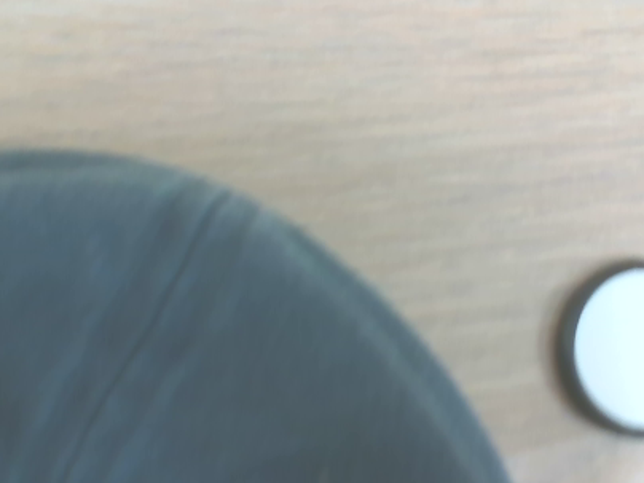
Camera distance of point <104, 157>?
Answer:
Approx. 7.1 in
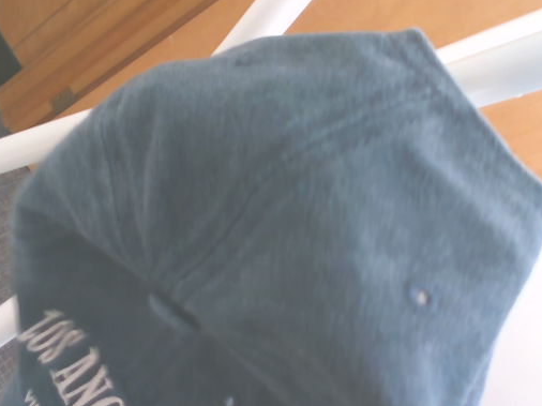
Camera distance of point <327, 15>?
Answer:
Approx. 56.1 in
